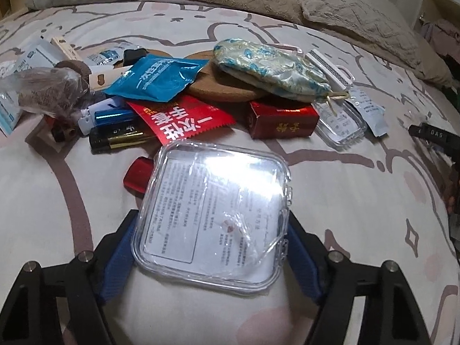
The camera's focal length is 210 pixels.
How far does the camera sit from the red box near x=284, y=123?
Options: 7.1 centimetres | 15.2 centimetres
15.2 centimetres
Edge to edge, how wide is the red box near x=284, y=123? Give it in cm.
3.0 centimetres
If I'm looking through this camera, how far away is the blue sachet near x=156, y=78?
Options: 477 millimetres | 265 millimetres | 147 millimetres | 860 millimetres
147 millimetres
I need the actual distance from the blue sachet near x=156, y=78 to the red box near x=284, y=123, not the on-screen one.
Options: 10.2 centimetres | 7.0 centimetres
10.2 centimetres
